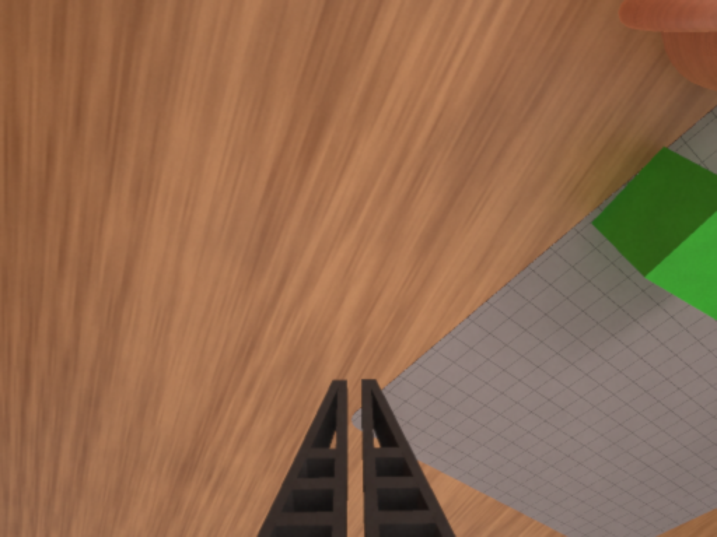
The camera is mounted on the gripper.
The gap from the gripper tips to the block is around 16 cm.
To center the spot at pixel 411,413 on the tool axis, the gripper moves 4 cm right and 15 cm down.
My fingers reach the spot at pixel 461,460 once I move 8 cm right, 21 cm down and 13 cm forward.
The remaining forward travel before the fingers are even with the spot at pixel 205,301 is 13 cm.
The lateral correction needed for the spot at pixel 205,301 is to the left.
